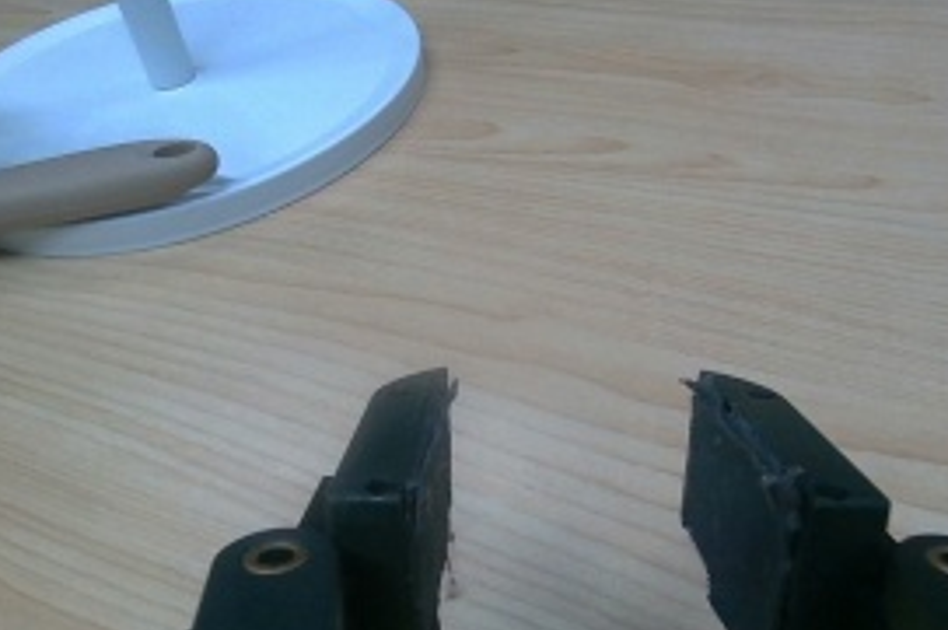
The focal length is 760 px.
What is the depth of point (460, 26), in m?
0.346
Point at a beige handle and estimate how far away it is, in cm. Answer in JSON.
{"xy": [117, 180], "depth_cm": 23.9}
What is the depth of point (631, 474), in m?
0.178
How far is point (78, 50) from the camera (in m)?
0.346
